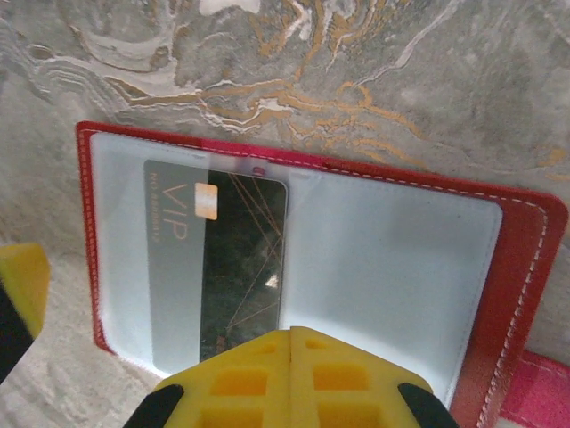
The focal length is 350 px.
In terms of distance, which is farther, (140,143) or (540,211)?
(140,143)

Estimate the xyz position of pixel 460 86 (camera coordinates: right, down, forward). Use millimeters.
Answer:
(42, -31, 83)

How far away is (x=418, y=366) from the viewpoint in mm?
102

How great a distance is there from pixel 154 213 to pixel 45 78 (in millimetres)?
78

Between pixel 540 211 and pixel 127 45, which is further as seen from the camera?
pixel 127 45

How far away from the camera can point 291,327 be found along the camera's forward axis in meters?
0.090

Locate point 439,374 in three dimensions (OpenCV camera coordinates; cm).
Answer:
(4.5, 4.6, 10.0)

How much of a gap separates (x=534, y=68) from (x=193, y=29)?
0.095m

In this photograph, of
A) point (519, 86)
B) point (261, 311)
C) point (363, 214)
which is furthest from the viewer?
point (261, 311)

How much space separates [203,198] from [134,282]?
0.055 meters

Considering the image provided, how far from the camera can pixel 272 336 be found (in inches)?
3.35

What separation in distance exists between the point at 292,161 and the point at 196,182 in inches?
1.45

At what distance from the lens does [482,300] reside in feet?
0.297

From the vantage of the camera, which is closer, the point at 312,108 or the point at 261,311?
the point at 312,108

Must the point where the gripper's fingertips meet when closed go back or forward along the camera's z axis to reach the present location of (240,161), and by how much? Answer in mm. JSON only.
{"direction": "forward", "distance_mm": 18}

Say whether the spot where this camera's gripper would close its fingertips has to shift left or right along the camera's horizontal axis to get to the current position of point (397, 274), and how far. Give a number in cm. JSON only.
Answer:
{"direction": "right", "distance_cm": 3.0}

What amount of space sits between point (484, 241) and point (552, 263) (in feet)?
0.049

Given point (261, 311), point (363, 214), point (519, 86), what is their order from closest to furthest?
point (519, 86) → point (363, 214) → point (261, 311)

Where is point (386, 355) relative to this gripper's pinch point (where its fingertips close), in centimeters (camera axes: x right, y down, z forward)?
(2.9, 0.8, 1.3)

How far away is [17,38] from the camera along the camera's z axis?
14.7 centimetres

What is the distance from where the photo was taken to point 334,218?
102 millimetres

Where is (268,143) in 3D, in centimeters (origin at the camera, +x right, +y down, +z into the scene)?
(-0.5, -2.2, 10.8)

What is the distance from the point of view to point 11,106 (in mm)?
160

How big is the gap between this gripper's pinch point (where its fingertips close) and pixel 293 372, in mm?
26

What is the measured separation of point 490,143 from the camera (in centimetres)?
8.3

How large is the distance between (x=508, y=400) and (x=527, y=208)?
5.4cm

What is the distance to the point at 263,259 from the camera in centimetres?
11.6
